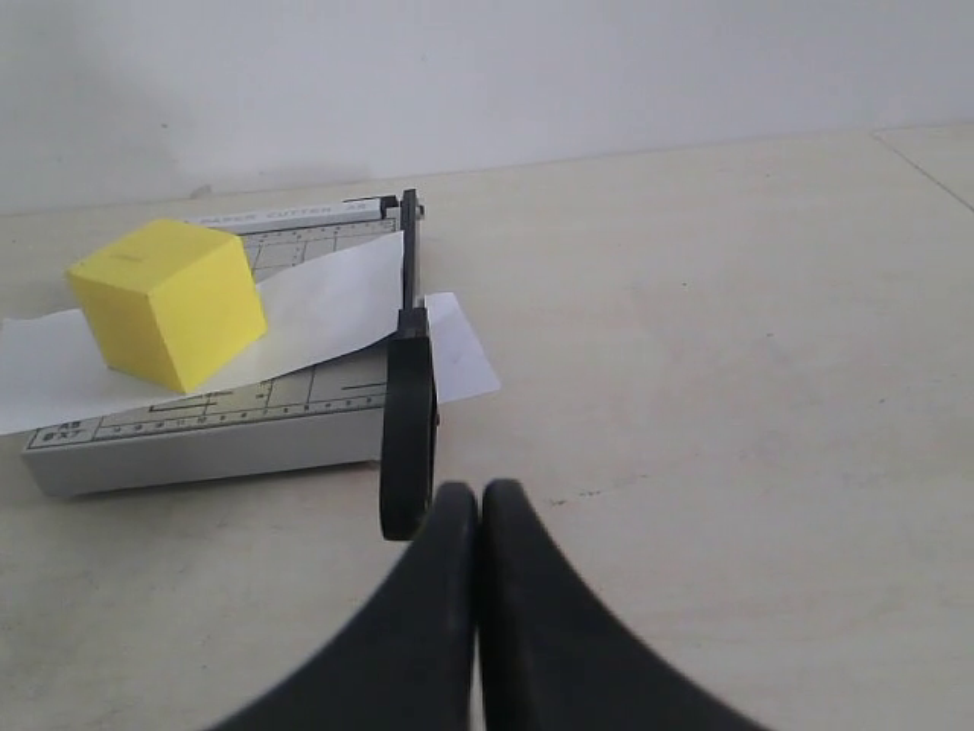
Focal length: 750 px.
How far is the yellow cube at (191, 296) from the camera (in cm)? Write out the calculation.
Actual size ≈ 8.5 cm
Edge pixels: (97, 340), (249, 270)
Size in the image = √((249 - 97)² + (340 - 270)²) = 167 px
Depth = focal length × actual size / size in the image = 750 × 8.5 / 167 = 38.2 cm
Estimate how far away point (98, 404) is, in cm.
38.3
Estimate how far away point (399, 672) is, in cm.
6.8
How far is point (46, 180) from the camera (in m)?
0.665
